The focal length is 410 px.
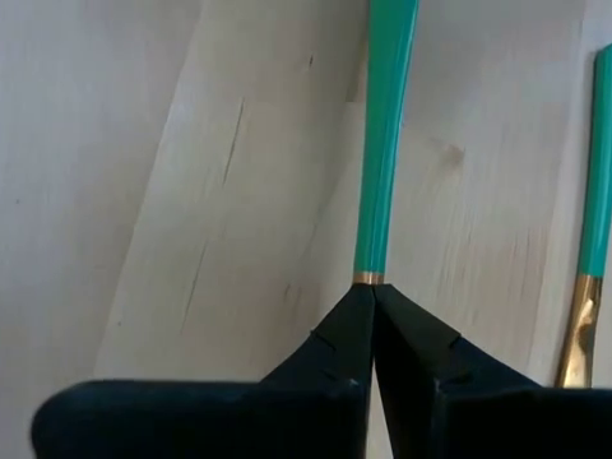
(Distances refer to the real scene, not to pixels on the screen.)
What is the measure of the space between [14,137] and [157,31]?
0.042 meters

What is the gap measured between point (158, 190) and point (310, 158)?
0.139 feet

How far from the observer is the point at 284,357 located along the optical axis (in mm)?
113

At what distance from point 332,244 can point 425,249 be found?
1.29 inches

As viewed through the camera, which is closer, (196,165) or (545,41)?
(196,165)

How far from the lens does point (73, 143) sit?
0.323 ft

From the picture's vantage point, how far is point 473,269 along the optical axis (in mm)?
138

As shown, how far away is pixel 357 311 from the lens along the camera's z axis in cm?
8.6

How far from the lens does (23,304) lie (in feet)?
0.306

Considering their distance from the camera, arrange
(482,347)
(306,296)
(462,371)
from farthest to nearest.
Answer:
(482,347) → (306,296) → (462,371)

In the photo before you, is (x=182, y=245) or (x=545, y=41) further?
(x=545, y=41)

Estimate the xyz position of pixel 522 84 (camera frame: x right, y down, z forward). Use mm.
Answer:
(81, -54, 150)

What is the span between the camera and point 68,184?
9.8 centimetres

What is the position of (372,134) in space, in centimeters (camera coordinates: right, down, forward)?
(1.9, -2.7, 11.5)

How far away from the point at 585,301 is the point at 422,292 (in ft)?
0.246

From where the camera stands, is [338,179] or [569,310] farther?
[569,310]

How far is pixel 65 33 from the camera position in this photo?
0.099 metres

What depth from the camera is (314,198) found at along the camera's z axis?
11.9cm

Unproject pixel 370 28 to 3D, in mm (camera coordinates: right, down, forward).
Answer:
(19, -59, 121)

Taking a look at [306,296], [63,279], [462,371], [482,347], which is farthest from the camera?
[482,347]

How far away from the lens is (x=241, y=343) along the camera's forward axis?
0.360ft

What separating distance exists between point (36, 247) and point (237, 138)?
54 millimetres

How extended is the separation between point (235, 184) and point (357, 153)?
0.039 meters
